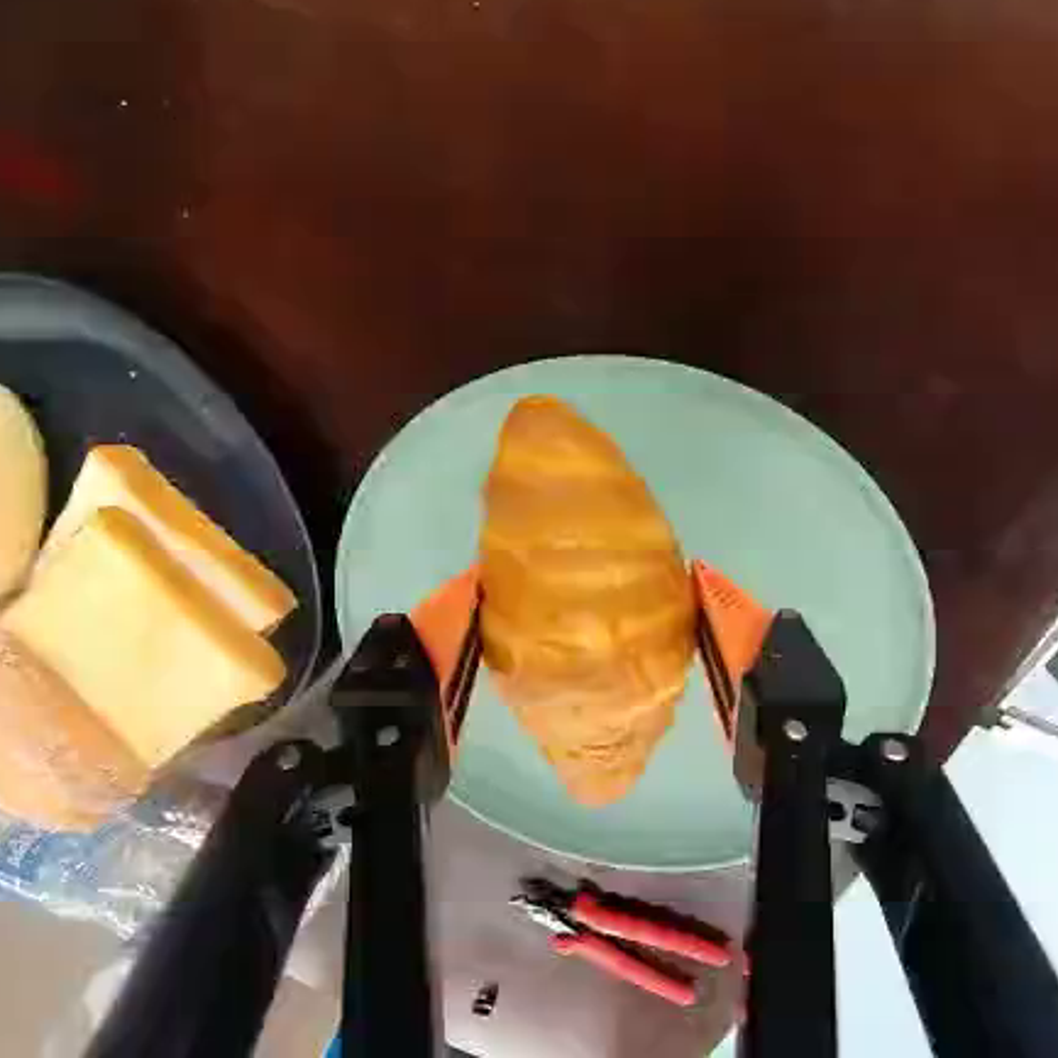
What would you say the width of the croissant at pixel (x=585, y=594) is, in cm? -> 6.1 cm.
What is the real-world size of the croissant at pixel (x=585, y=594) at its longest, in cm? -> 12.1 cm.
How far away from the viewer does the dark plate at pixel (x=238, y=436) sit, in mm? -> 254 mm.
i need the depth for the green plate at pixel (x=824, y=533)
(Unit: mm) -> 220 mm.
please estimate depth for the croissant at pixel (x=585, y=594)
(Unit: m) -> 0.152 m.
